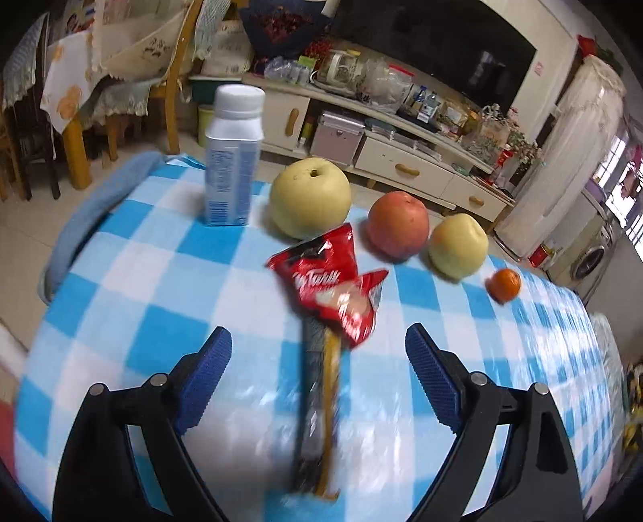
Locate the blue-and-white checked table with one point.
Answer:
(140, 305)

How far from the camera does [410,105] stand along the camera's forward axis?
3.730 feet

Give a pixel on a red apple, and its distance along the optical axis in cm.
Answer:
[397, 229], 24.0 cm

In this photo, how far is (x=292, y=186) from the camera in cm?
21.2

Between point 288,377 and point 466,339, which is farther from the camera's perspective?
point 466,339

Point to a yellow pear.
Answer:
[309,197]

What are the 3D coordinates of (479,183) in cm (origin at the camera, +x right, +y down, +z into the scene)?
(98.9, -48.3, 121.6)

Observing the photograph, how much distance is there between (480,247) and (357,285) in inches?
6.84

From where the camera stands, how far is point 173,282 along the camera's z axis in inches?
7.05

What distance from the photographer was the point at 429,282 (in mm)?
270

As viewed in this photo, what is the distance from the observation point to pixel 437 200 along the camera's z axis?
4.328 feet

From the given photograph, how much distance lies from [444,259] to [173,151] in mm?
1287

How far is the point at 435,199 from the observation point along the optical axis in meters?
1.314

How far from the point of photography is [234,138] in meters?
0.166

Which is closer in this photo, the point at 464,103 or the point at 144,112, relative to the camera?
the point at 144,112

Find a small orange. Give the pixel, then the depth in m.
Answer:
(504, 285), 0.276 m

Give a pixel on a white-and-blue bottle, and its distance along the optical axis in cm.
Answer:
(232,156), 17.8 cm

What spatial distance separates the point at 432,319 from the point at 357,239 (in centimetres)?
12.4

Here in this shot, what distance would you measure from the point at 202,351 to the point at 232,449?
0.086 m

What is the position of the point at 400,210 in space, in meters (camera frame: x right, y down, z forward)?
(0.085, -0.053, 0.239)

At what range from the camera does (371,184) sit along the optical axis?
4.189ft

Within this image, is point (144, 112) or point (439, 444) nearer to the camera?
point (439, 444)

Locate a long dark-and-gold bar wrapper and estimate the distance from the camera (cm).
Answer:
[320, 405], 13.8 cm
